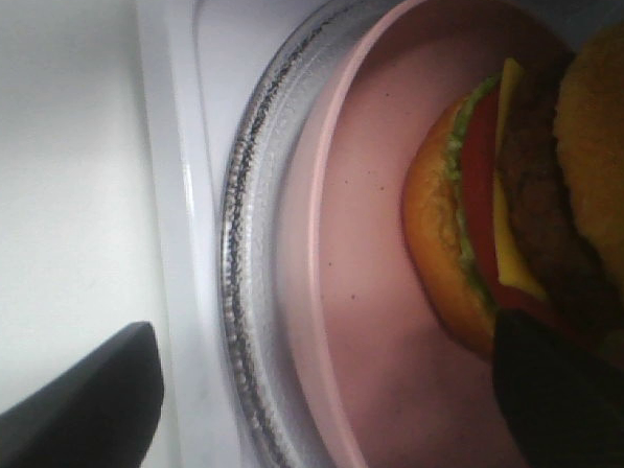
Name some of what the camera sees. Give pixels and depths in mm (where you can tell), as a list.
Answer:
- burger (508,213): 156 mm
- glass turntable (247,246)
- pink plate (372,246): 177 mm

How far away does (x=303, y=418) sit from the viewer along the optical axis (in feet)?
0.513

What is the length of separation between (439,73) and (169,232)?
0.118 metres

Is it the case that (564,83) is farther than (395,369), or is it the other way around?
(395,369)

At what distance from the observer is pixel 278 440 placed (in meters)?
0.153

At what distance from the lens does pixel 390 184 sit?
18.5 cm

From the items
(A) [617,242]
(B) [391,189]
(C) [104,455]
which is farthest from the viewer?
(B) [391,189]

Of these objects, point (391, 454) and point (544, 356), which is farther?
point (391, 454)

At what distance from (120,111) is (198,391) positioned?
10.3 centimetres

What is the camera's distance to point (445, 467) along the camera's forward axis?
0.180m

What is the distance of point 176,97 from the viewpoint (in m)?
0.155

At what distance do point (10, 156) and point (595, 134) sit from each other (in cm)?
17.3

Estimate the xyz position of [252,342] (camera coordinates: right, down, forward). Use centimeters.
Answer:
(-1.7, 3.1, 15.1)

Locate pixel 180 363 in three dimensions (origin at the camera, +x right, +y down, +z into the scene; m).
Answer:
(-0.039, 0.038, 0.159)

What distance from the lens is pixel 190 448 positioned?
0.157m

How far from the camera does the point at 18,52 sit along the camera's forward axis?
173 millimetres

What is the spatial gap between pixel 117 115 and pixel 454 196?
0.121 metres

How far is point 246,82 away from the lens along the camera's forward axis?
0.168 m
